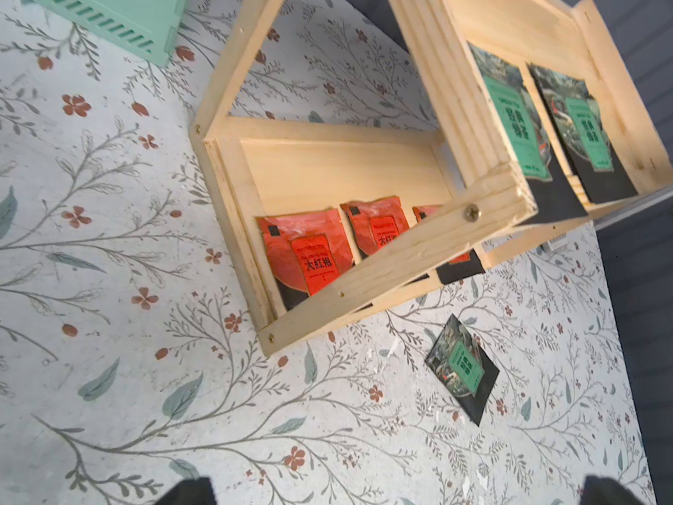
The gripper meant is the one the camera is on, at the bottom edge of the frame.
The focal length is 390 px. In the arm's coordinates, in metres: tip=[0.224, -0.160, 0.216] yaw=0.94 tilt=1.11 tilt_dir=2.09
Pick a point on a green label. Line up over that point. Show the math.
Green label: pixel (580, 111)
Where the gripper would land: (175, 498)
Error right in the image: about 0.140 m
Error up in the image: about 0.210 m
Image right, in the arm's axes = (cos(yaw), sin(yaw)) = (cos(0.94), sin(0.94)) = (0.590, 0.808)
Image up, in the arm's axes = (-sin(yaw), cos(yaw)) = (-0.808, 0.590)
Move = error right * image right + error up * image up = 0.140 * (0.590, 0.808) + 0.210 * (-0.808, 0.590) = (-0.087, 0.237) m
Target = tip + move = (0.224, -0.160) + (-0.087, 0.237) = (0.137, 0.077) m
Length of the move = sqrt((-0.087)^2 + 0.237^2) = 0.252 m
Lined up to begin with (within 0.02 m)? 0.252 >= 0.02, so no
